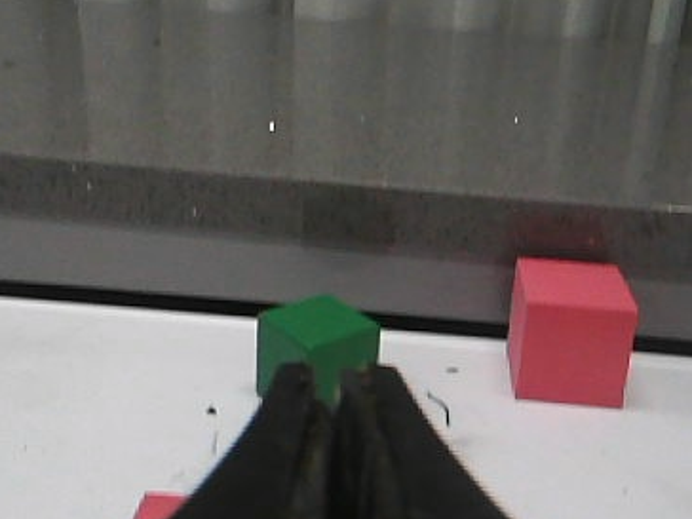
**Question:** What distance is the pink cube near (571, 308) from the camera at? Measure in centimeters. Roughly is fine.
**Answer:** 50cm

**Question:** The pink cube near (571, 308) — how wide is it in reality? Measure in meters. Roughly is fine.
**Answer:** 0.07m

